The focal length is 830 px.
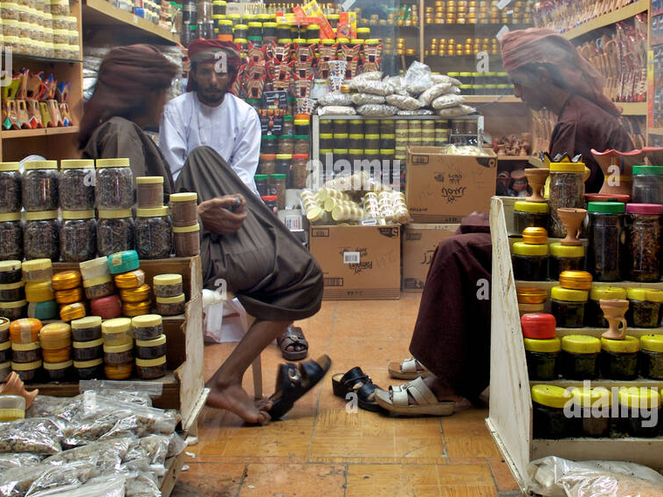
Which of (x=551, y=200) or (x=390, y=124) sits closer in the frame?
(x=551, y=200)

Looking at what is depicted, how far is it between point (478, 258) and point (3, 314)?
61.8 inches

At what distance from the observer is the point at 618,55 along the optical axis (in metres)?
5.03

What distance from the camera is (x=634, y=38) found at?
4703mm

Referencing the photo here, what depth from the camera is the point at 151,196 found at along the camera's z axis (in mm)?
2493

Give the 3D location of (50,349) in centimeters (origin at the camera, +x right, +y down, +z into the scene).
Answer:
(-77, 28, 231)

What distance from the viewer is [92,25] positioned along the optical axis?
514 cm

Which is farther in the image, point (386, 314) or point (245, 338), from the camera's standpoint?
point (386, 314)

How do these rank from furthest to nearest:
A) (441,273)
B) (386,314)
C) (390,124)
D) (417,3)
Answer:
(417,3) → (390,124) → (386,314) → (441,273)

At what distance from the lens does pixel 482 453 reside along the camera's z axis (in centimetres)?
278

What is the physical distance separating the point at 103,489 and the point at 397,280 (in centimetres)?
367

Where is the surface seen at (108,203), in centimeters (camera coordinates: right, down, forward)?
(-65, -13, 244)

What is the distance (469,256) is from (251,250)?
0.80 metres

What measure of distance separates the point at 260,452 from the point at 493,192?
321cm

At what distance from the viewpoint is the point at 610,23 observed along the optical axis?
5.09 meters

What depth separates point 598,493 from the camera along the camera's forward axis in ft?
5.46

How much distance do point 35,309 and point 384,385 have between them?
1.59 metres

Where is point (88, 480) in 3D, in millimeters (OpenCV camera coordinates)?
(-530, 507, 1845)

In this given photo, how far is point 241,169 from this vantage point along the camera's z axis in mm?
4200

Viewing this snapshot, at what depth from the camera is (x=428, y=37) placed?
7895 millimetres

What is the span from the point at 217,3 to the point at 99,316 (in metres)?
5.53

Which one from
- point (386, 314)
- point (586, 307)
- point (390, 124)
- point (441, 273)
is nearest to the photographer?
point (586, 307)

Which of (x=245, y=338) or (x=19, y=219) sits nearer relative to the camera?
(x=19, y=219)
